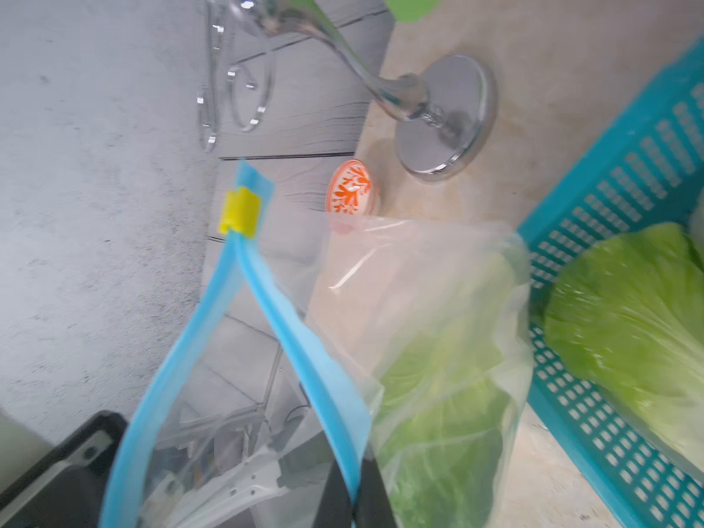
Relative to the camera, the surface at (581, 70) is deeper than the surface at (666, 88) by 0.117 m.
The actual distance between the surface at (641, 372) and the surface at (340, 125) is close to 0.531 m.
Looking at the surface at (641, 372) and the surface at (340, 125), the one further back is the surface at (340, 125).
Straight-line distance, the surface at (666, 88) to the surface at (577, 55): 0.158 m.
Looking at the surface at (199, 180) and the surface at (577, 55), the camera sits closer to the surface at (577, 55).
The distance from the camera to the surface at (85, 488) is 0.118 m.
